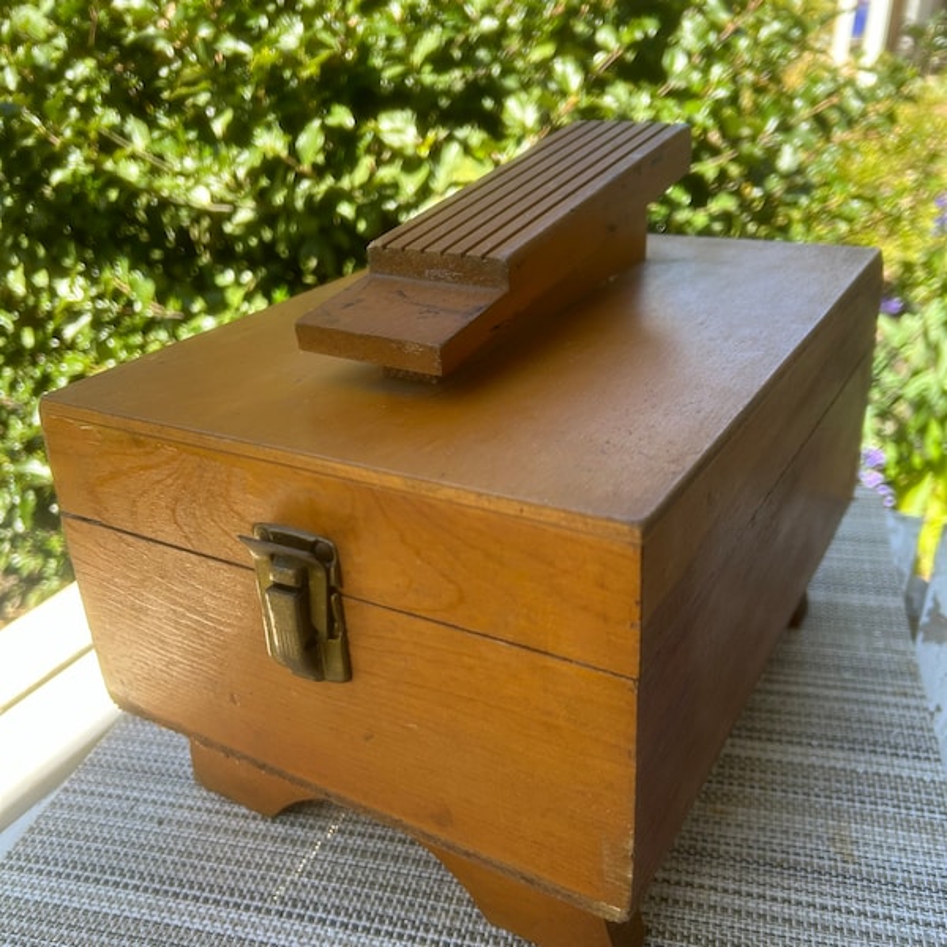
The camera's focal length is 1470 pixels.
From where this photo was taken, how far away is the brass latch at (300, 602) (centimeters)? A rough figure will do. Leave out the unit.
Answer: 54
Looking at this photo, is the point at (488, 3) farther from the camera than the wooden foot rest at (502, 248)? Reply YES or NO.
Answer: YES
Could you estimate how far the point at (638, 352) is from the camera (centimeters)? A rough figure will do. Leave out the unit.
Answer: 59
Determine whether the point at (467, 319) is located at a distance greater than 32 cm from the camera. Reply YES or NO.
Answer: YES
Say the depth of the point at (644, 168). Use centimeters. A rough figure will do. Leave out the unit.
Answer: 68
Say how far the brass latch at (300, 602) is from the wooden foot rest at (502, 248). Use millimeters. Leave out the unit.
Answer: 162
